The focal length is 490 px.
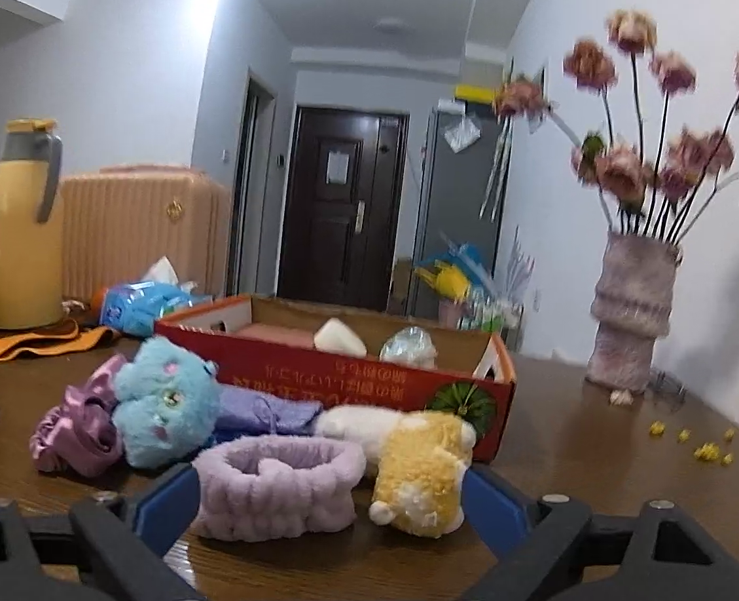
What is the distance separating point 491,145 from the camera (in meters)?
3.13

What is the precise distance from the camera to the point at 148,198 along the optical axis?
707 mm

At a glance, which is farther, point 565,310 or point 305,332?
point 565,310

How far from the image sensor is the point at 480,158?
10.335 feet

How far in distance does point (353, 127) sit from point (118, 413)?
4977mm

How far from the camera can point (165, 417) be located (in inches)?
11.51

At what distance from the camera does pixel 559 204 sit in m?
1.89

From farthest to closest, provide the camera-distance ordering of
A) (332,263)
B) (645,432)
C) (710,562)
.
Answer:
(332,263) → (645,432) → (710,562)

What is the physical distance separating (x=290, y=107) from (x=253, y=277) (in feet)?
6.06

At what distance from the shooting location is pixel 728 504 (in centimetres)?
33.3

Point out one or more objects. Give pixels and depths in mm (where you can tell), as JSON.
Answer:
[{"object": "blue furry plush", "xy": [163, 401], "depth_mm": 299}, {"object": "red cardboard box", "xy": [334, 366], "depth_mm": 395}, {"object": "purple cloth", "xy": [260, 412], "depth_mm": 330}, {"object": "lilac fuzzy band", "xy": [277, 490]}, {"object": "pink satin scrunchie", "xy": [74, 428], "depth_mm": 264}]

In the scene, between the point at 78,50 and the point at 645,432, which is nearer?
the point at 645,432

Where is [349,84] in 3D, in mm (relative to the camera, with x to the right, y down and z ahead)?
(-181, -2290, 4813)

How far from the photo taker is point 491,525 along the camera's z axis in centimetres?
11.2

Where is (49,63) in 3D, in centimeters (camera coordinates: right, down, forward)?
(-234.5, -189.2, 278.6)

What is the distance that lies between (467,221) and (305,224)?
2.30m

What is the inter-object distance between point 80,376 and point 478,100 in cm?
330.3

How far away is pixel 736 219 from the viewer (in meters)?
0.67
